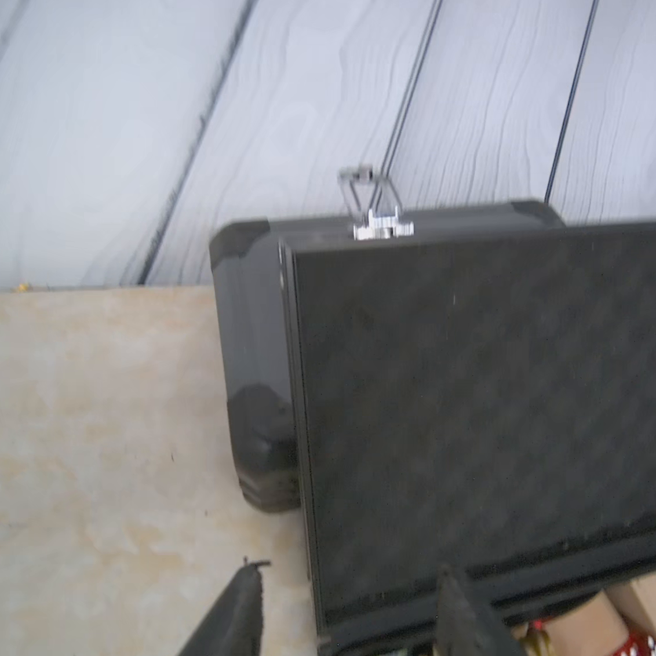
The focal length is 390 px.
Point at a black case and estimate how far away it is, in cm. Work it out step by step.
Position in the image: (520, 372)
Endpoints: (535, 229), (550, 614)
Span in pixels = √((550 − 535)² + (614 − 229)²) = 385 px
Physical span ≈ 20.7 cm
Distance = focal length × physical span / span in pixels = 390 × 20.7 / 385 = 21.0 cm
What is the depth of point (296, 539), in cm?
27.5
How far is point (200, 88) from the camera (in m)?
0.295
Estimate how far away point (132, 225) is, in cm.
36.3
